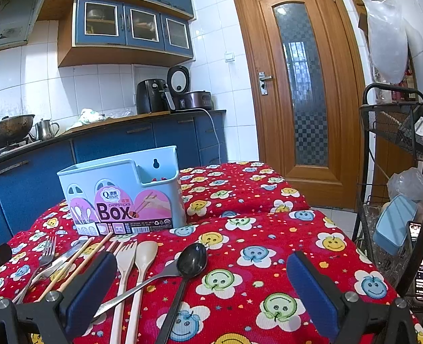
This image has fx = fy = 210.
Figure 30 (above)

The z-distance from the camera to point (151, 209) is 10.6 in.
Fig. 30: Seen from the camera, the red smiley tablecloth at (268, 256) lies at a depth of 7.4 in.
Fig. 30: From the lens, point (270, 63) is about 53.2 in away.
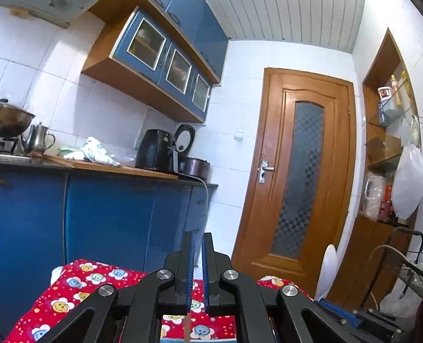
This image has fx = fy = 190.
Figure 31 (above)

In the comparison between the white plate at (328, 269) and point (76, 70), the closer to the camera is the white plate at (328, 269).
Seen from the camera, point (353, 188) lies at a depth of 46.9 in.
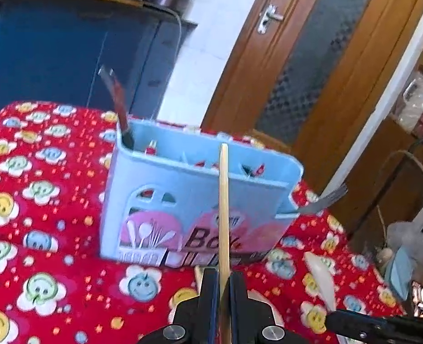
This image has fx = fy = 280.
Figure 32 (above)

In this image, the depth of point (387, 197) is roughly 34.0 in.
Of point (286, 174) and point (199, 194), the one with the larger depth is point (286, 174).
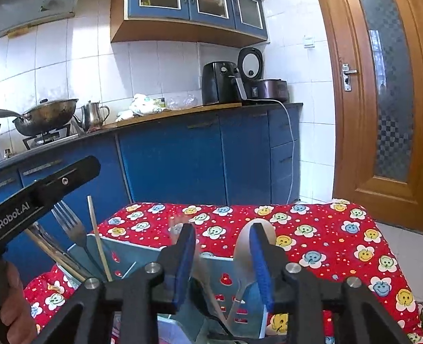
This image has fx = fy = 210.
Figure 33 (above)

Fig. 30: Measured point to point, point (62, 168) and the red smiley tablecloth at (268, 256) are 32.8 in apart.
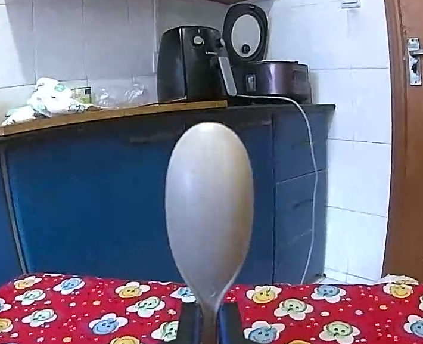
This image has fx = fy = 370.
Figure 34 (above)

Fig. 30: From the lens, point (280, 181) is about 16.1 in away.
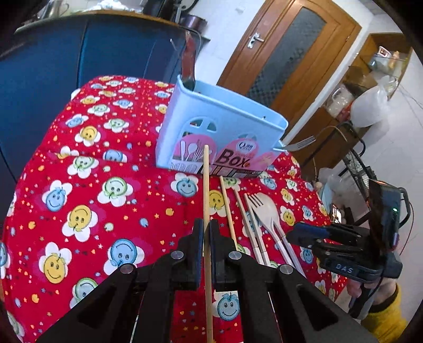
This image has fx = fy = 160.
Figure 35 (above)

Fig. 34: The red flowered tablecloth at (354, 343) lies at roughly 11.3 in from the camera.
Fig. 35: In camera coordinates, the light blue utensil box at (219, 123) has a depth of 6.8 in.
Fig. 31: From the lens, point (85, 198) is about 20.6 in away.
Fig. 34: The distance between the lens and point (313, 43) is 57.8 in.
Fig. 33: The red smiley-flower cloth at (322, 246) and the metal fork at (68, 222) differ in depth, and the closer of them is the metal fork.
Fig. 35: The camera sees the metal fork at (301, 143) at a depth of 9.3 in.
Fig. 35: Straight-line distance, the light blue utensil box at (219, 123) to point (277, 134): 3.4 in.
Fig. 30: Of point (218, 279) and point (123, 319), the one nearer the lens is point (123, 319).
